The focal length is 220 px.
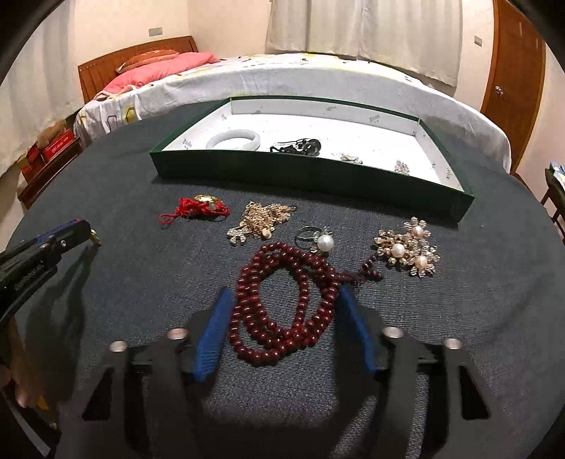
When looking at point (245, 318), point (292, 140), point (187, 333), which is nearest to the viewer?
point (187, 333)

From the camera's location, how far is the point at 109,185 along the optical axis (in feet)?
0.71

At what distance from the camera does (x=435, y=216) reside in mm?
163

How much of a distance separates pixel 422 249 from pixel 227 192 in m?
0.17

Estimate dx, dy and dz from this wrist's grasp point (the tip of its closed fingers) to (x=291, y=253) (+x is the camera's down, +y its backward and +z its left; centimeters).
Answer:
(-2.6, -0.6, -0.2)

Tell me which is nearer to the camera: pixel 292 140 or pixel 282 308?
pixel 282 308

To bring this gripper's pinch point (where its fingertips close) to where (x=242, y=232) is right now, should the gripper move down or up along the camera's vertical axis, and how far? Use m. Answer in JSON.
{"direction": "up", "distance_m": 0.039}

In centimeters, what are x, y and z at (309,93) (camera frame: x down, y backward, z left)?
(-37.0, -47.0, -6.1)

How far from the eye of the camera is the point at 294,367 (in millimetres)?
97

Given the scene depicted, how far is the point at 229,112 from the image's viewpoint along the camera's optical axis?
1.063 ft

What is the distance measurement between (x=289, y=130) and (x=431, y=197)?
0.20m

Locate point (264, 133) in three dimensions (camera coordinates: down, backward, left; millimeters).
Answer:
(-140, -269, 28)

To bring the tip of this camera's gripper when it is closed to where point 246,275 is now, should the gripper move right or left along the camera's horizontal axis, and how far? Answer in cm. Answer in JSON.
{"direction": "left", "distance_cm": 2.5}

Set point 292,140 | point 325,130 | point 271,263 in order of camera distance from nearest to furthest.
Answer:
point 271,263 < point 292,140 < point 325,130

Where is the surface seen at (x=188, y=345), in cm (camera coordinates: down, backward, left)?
(4.0, -6.6, 3.6)

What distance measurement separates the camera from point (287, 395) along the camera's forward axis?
8.7 cm

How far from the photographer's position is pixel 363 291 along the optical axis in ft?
0.41

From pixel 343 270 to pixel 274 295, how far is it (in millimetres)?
47

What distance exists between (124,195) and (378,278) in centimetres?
26.5

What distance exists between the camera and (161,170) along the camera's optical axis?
0.20 meters

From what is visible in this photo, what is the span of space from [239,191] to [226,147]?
9.6 cm

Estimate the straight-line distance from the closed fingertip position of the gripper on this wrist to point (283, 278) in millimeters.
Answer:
11

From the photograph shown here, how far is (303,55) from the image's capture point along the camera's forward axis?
44.04 inches

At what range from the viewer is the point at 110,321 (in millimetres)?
106

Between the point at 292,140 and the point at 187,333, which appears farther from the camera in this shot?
the point at 292,140

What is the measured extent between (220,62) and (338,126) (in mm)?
1540

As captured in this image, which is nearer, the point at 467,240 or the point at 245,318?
the point at 245,318
